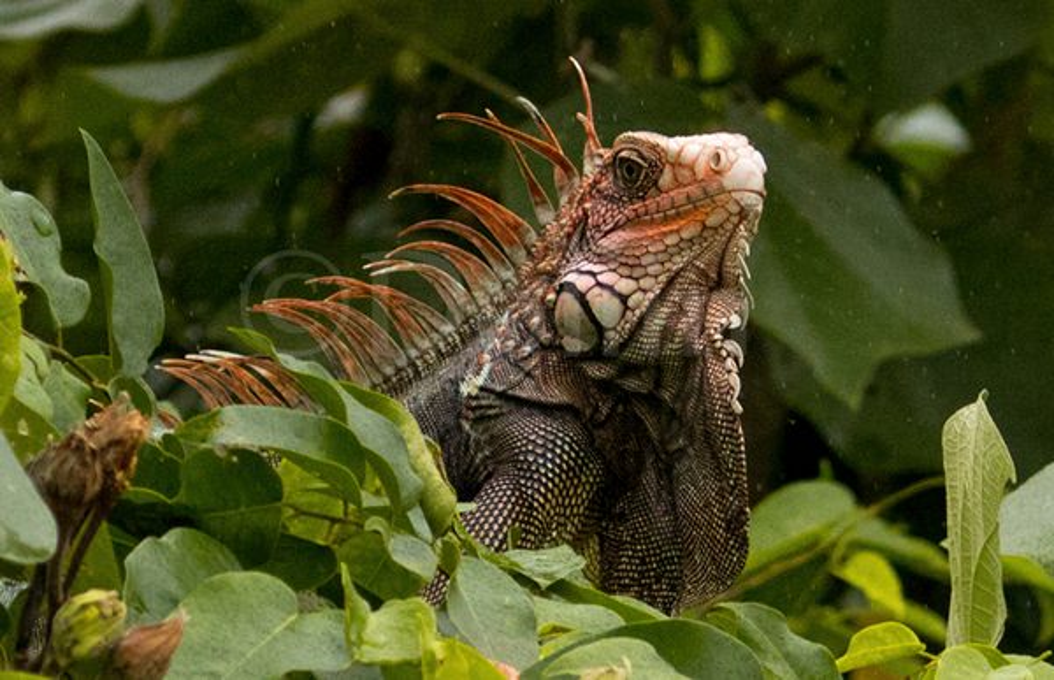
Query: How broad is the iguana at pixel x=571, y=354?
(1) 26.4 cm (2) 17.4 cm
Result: 2
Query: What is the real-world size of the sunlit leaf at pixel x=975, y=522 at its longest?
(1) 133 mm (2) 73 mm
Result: 2
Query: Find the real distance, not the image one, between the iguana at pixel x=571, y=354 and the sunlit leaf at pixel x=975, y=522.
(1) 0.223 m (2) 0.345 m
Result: 1
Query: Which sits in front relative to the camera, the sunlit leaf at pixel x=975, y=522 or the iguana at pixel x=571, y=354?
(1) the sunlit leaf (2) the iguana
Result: 1
